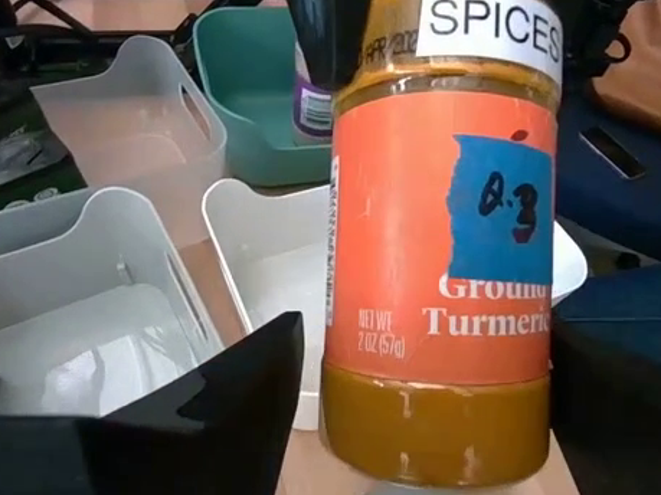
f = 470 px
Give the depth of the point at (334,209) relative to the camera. 94 mm
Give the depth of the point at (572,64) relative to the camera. 520 mm
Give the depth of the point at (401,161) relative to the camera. 82 mm
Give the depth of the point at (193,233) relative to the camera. 333 mm
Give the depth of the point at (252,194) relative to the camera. 280 mm
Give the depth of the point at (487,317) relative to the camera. 79 mm
